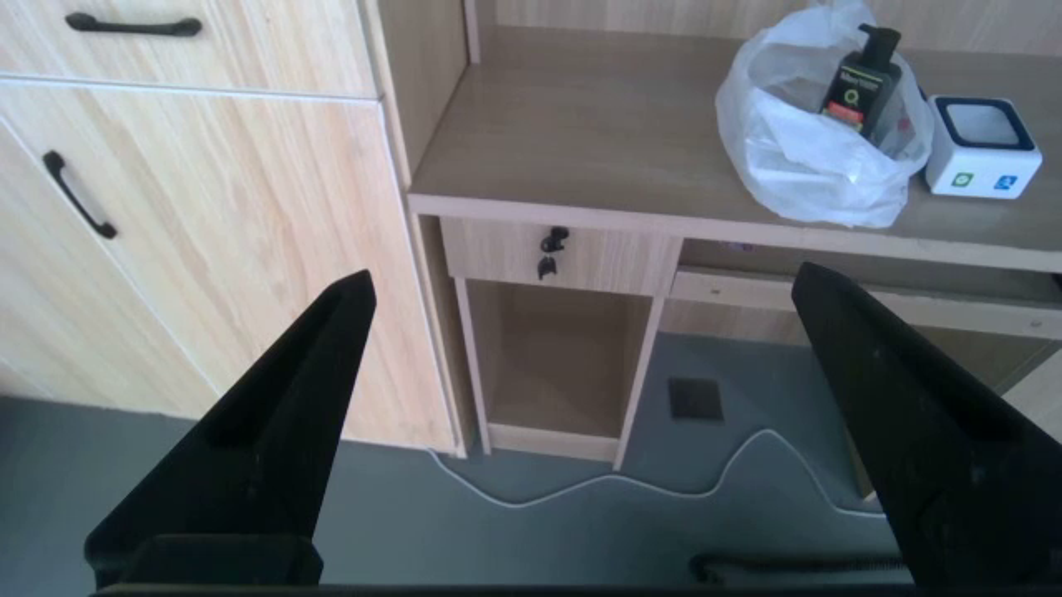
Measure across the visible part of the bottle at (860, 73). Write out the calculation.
True span: about 6.8 cm
Opposite edges: (840, 63), (893, 90)
Apparent span = sqrt((893 - 840)^2 + (90 - 63)^2) = 59 px
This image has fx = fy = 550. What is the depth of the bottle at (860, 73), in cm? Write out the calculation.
Distance from the camera = focal length * true span / apparent span = 550 * 6.8 / 59 = 63.4 cm
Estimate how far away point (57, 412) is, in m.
1.131
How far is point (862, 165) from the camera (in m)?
0.535
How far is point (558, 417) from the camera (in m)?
1.061
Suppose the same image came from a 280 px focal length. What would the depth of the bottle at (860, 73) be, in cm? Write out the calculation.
Distance from the camera = focal length * true span / apparent span = 280 * 6.8 / 59 = 32.3 cm
